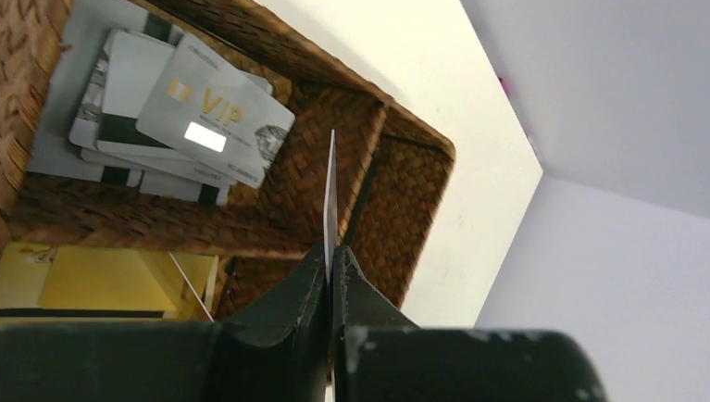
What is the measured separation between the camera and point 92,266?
19.3 centimetres

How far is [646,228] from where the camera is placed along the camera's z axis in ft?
2.27

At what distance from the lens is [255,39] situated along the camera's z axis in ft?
0.63

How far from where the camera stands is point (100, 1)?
6.57 inches

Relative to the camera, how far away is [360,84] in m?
0.20

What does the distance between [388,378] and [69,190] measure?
192 millimetres

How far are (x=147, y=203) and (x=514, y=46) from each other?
40.0cm

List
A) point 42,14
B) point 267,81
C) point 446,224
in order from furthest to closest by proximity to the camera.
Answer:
point 446,224 > point 267,81 > point 42,14

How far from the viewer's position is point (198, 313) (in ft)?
0.84

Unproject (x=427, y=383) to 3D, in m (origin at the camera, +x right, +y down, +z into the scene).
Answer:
(0.005, 0.014, 0.030)

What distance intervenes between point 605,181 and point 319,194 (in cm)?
64.0

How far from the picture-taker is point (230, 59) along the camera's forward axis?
0.23 m

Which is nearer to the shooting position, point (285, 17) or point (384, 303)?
point (384, 303)

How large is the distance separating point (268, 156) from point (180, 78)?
0.239 feet

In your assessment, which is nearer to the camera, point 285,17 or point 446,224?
point 285,17

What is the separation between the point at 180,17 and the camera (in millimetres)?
196

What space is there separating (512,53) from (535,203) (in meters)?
0.43

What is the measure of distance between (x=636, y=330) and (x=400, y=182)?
58.0cm

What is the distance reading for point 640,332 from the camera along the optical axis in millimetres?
652

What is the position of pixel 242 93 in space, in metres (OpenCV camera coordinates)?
(-0.063, -0.060, 0.223)

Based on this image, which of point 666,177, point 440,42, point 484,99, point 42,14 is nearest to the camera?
point 42,14

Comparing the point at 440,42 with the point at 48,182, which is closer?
the point at 48,182

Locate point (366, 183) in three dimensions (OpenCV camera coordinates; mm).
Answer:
(9, -14, 344)
